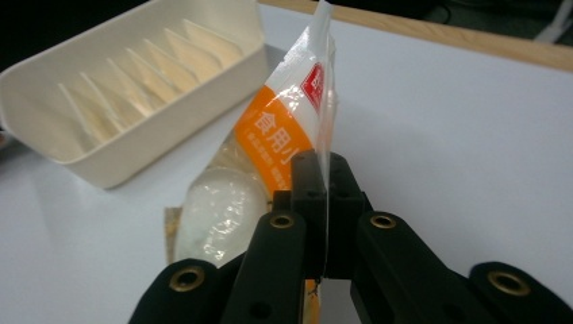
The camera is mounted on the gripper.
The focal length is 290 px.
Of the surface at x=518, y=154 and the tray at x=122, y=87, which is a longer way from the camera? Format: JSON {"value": "tray at x=122, y=87"}
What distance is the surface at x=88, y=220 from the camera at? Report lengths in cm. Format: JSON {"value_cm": 25.5}
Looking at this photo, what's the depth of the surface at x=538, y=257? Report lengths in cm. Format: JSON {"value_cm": 16.7}
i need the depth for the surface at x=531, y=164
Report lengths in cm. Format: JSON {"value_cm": 20.7}
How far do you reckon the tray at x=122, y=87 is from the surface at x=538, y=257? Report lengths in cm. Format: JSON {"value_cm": 41.0}
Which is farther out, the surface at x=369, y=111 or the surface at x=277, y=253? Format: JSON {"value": "surface at x=369, y=111"}
